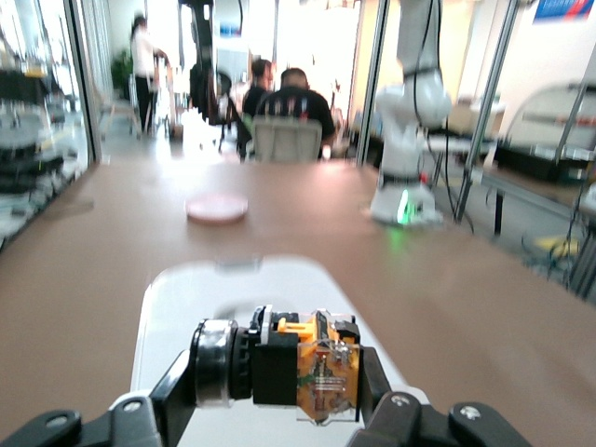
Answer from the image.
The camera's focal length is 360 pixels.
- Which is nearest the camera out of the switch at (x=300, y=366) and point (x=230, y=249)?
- Between the switch at (x=300, y=366) and point (x=230, y=249), the one that comes first in depth is the switch at (x=300, y=366).
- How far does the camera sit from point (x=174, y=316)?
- The range from the camera to point (x=174, y=316) is 38.7 centimeters.
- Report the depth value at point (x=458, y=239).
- The camera is separated from point (x=458, y=239) by 102.1 centimeters.
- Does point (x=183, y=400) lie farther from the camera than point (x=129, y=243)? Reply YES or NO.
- NO
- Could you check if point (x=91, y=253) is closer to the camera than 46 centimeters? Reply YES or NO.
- NO
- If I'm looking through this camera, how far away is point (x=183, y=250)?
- As far as I can tell, point (x=183, y=250) is 85.3 centimeters from the camera.
